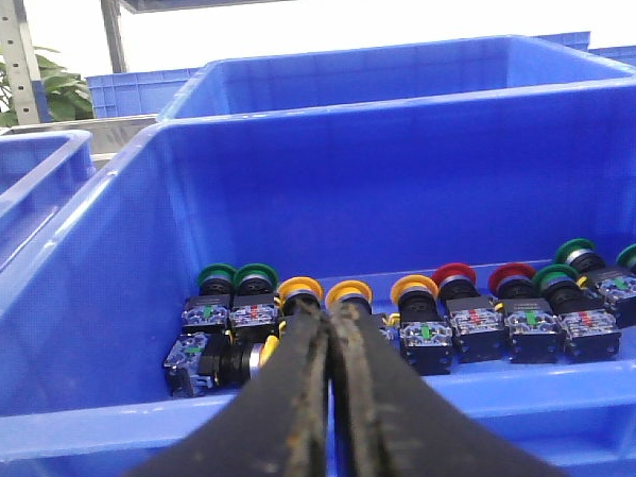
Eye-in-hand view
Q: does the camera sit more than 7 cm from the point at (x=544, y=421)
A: Yes.
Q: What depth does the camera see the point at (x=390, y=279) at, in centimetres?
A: 47.5 cm.
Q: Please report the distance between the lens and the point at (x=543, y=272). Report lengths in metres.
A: 0.413 m.
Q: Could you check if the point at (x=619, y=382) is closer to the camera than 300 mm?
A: Yes.
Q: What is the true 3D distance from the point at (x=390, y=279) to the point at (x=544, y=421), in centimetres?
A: 31.2 cm.
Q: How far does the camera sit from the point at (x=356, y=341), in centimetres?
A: 9.9 cm.
